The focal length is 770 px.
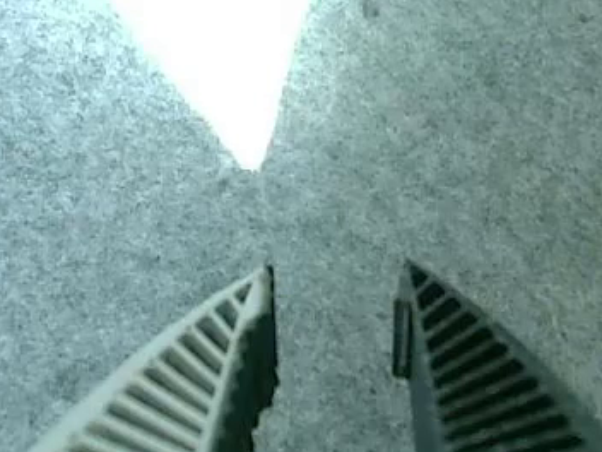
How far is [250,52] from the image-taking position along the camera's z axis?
0.290 m

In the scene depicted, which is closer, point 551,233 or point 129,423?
point 129,423

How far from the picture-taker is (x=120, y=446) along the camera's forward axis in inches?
3.92

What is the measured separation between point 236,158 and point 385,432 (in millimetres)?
107

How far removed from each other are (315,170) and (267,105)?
0.097 feet

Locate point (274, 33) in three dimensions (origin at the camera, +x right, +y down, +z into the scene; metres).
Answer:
(-0.010, -0.074, 0.295)

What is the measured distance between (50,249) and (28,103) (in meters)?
0.052

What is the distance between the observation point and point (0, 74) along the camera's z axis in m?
0.270

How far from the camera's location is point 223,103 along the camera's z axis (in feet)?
0.923

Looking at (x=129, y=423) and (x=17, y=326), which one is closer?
(x=129, y=423)

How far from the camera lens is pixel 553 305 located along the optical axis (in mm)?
280

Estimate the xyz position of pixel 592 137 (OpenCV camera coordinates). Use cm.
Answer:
(12.4, -3.7, 32.0)

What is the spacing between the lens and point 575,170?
1.022ft

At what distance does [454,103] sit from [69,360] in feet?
0.573

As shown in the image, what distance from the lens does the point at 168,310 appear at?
253mm

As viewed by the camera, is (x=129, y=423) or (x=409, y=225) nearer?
(x=129, y=423)

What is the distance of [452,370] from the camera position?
0.356 feet

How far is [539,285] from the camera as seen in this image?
11.05 inches

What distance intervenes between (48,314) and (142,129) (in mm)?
69

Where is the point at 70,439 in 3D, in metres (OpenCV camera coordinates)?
(-0.028, 0.026, 0.099)

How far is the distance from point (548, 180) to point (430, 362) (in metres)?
0.216
